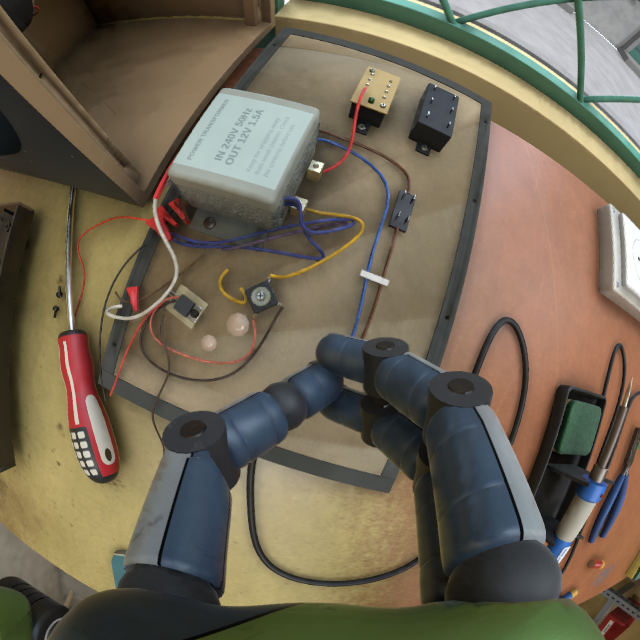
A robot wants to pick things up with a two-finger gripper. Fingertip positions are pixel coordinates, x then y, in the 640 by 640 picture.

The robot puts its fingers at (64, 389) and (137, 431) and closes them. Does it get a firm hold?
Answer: Yes

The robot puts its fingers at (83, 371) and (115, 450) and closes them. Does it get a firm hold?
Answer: No

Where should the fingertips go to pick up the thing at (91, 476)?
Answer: [[64, 409], [127, 390]]

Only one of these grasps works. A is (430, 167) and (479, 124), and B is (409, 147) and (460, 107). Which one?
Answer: B

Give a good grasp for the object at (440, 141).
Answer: [[401, 109], [459, 136]]

